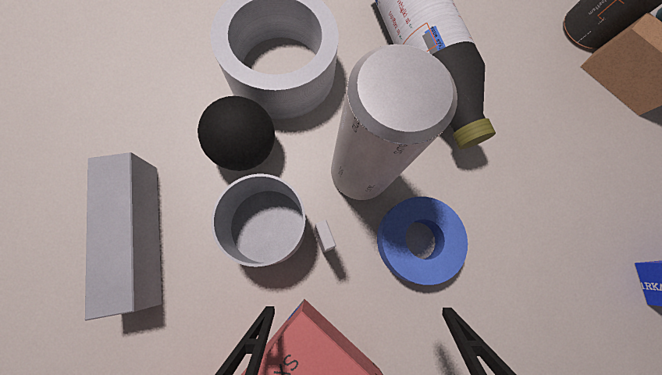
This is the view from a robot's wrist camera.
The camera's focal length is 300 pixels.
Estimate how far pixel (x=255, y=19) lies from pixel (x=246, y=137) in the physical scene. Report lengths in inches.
5
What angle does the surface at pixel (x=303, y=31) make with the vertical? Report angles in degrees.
0
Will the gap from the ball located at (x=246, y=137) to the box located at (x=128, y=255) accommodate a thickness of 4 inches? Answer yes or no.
no
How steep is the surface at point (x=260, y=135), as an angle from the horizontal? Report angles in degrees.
53
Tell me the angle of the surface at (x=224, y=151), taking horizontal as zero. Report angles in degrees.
50
